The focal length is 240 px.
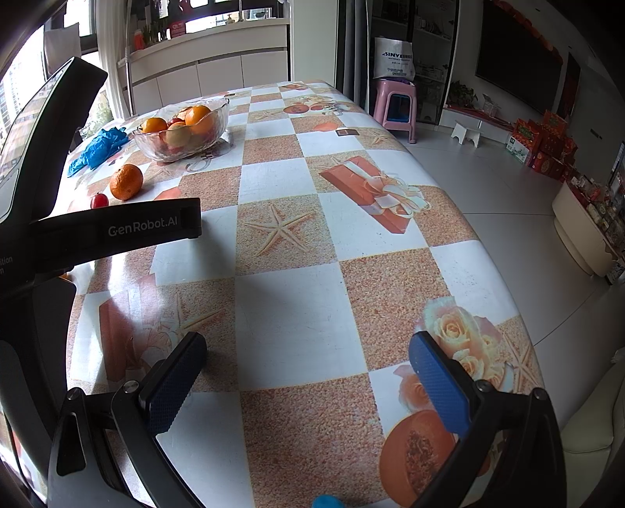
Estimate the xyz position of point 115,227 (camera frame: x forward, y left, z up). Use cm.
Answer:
(7.5, 7.9, 1.6)

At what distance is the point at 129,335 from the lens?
11.1cm

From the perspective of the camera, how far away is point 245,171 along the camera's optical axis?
0.207m

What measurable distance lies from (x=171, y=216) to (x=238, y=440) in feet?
0.363

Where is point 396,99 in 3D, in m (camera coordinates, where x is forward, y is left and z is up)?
(1.236, -0.599, 1.125)

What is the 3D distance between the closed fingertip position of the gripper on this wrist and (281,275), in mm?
36

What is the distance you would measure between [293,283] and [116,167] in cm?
33.3

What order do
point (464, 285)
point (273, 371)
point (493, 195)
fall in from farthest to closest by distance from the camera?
point (493, 195)
point (464, 285)
point (273, 371)

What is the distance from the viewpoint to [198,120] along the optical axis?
20.0 cm

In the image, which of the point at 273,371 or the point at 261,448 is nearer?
the point at 261,448

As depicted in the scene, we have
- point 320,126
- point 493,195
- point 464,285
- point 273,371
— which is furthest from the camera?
point 493,195

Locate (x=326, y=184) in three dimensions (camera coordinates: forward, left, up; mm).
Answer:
(187, -16, 67)

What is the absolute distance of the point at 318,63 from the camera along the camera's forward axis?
1024mm

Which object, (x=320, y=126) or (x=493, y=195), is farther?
(x=493, y=195)

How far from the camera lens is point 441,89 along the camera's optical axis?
1.398 meters

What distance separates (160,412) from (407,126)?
184.8 cm

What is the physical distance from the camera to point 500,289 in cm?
12.3

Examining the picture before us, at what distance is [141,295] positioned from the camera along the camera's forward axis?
12.8 centimetres

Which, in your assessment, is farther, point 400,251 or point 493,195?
point 493,195

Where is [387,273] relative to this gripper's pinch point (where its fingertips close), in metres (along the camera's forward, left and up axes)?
(0.004, -0.045, 0.033)

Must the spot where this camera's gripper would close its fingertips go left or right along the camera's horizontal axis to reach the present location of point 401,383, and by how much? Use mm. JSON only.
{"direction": "right", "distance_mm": 43}

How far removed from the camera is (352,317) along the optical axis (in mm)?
119

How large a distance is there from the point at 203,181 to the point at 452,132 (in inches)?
94.59

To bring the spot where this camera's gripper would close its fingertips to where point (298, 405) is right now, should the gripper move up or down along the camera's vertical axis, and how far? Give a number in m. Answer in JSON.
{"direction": "down", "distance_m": 0.025}

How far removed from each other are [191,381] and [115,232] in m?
0.071

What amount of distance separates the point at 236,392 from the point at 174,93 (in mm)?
1736

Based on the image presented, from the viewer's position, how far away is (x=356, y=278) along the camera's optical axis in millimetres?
133
